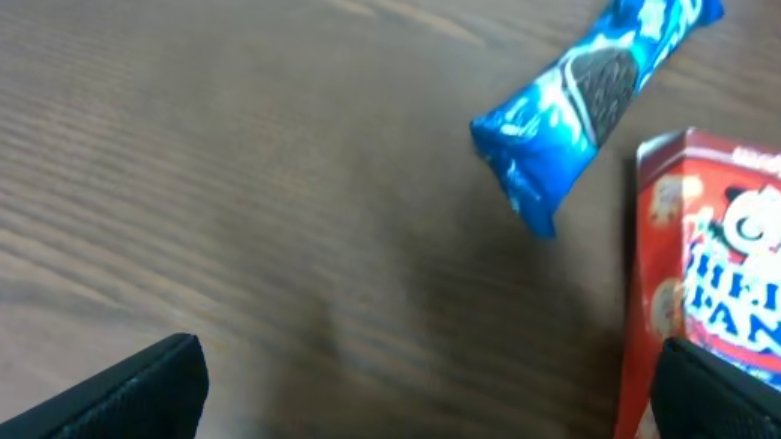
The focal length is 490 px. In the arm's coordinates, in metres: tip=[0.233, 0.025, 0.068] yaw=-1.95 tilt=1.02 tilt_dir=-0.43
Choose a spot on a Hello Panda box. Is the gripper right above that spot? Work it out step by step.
Hello Panda box: at (747, 280)
Going straight down, the gripper lands at: (399, 419)
Gap right in the picture ≈ 0.104 m
Gap up in the picture ≈ 0.035 m
Picture right, in the arm's axes = (cos(yaw), sin(yaw)) = (cos(-1.95), sin(-1.95)) = (-0.370, -0.929)
Picture up, in the arm's axes = (-sin(yaw), cos(yaw)) = (0.929, -0.370)
Move = gap right × picture right + gap up × picture up = 0.104 × (-0.370, -0.929) + 0.035 × (0.929, -0.370) = (-0.006, -0.110) m
Target = tip + move = (0.233, 0.025) + (-0.006, -0.110) = (0.227, -0.085) m
Distance to move = √((-0.006)² + (-0.110)²) = 0.110 m
Lined up (within 0.02 m)? 0.110 ≥ 0.02, so no
